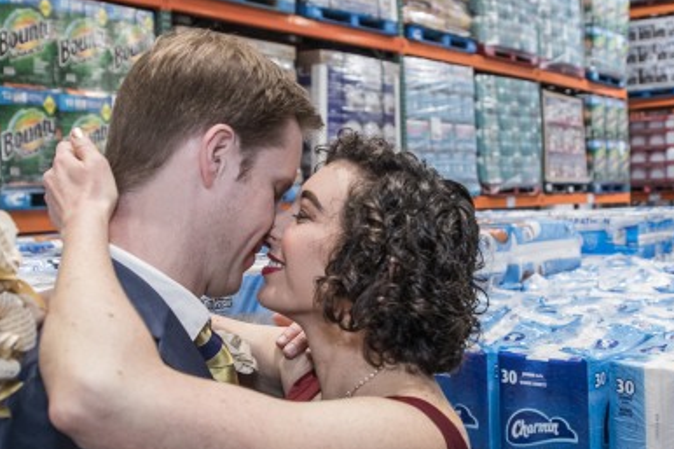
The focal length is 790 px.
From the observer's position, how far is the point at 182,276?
1.41 metres

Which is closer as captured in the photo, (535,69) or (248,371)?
(248,371)

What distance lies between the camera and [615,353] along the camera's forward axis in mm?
1990

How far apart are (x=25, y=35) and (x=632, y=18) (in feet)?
36.3

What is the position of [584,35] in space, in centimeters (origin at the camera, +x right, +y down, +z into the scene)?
(301, -228, 960)

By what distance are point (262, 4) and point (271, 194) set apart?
14.4 feet

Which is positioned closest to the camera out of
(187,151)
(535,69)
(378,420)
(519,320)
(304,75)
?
(378,420)

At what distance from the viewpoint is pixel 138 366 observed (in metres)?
1.03

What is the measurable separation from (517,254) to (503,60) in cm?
464

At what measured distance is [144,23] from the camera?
485cm

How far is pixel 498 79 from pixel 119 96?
22.1 feet

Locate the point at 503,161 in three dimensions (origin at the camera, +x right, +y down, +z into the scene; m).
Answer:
(1.67, -0.62, 7.86)

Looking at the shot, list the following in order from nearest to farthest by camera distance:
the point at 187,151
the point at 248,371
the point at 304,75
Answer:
the point at 187,151 → the point at 248,371 → the point at 304,75

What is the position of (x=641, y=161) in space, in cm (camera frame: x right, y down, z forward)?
(482, -99, 1230)

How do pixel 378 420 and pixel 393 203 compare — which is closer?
pixel 378 420

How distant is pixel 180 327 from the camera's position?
50.3 inches

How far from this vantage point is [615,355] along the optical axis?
1.98 meters

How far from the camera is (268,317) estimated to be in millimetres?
2820

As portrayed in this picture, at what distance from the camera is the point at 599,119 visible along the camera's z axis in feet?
31.8

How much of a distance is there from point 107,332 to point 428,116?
6.09 metres

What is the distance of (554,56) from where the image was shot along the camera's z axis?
28.4 feet

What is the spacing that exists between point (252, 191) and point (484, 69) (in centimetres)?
674

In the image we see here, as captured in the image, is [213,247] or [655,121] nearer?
[213,247]
